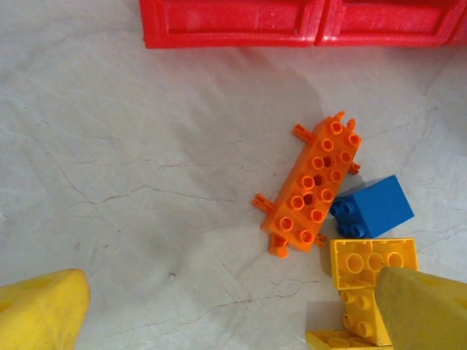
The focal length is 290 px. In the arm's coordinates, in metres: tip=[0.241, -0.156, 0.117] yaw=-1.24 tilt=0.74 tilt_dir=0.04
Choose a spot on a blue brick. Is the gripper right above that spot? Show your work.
Blue brick: at (365, 213)
Going straight down, the gripper lands at: (193, 266)
Gap right in the picture ≈ 0.108 m
Gap up in the picture ≈ 0.033 m
Picture right, in the arm's axes = (cos(yaw), sin(yaw)) = (cos(-1.24), sin(-1.24)) = (0.325, -0.946)
Picture up, in the arm's axes = (-sin(yaw), cos(yaw)) = (0.946, 0.325)
Move = gap right * picture right + gap up * picture up = 0.108 * (0.325, -0.946) + 0.033 * (0.946, 0.325) = (0.066, -0.091) m
Target = tip + move = (0.241, -0.156) + (0.066, -0.091) = (0.307, -0.247) m
Length of the move = sqrt(0.066^2 + (-0.091)^2) = 0.112 m
Lined up (within 0.02 m)? 0.112 >= 0.02, so no
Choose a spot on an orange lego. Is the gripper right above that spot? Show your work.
Orange lego: at (297, 213)
Going straight down, the gripper lands at: (193, 266)
Gap right in the picture ≈ 0.065 m
Gap up in the picture ≈ 0.034 m
Picture right, in the arm's axes = (cos(yaw), sin(yaw)) = (cos(-1.24), sin(-1.24)) = (0.325, -0.946)
Picture up, in the arm's axes = (-sin(yaw), cos(yaw)) = (0.946, 0.325)
Move = gap right * picture right + gap up * picture up = 0.065 * (0.325, -0.946) + 0.034 * (0.946, 0.325) = (0.053, -0.050) m
Target = tip + move = (0.241, -0.156) + (0.053, -0.050) = (0.294, -0.206) m
Length of the move = sqrt(0.053^2 + (-0.050)^2) = 0.073 m
Lined up (within 0.02 m)? 0.073 >= 0.02, so no
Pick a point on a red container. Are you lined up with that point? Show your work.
Red container: at (174, 23)
Going straight down, the gripper lands at: (193, 266)
Gap right in the picture ≈ -0.020 m
Gap up in the picture ≈ 0.147 m
Picture right, in the arm's axes = (cos(yaw), sin(yaw)) = (cos(-1.24), sin(-1.24)) = (0.325, -0.946)
Picture up, in the arm's axes = (-sin(yaw), cos(yaw)) = (0.946, 0.325)
Move = gap right * picture right + gap up * picture up = -0.020 * (0.325, -0.946) + 0.147 * (0.946, 0.325) = (0.133, 0.067) m
Target = tip + move = (0.241, -0.156) + (0.133, 0.067) = (0.374, -0.089) m
Length of the move = sqrt(0.133^2 + 0.067^2) = 0.149 m
Lined up (within 0.02 m)? 0.149 >= 0.02, so no
